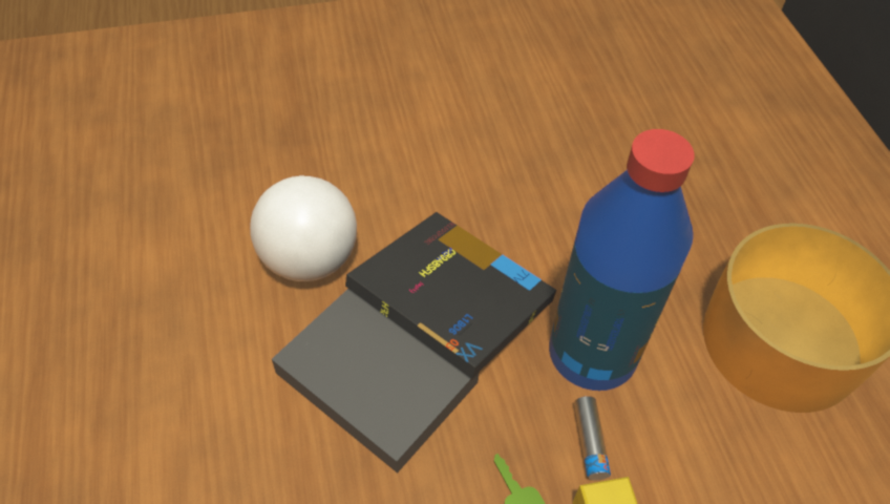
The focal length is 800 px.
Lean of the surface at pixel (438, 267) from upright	77°
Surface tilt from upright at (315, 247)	28°
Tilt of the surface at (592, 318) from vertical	0°
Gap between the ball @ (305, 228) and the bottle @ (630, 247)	145 millimetres
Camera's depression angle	53°
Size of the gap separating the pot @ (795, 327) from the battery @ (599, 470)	90 millimetres
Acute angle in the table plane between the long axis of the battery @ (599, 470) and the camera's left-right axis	86°
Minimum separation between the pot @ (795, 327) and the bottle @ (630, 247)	45 millimetres
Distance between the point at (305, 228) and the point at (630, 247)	214 millimetres
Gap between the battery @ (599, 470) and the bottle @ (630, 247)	10 millimetres
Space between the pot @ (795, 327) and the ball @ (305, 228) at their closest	244 millimetres
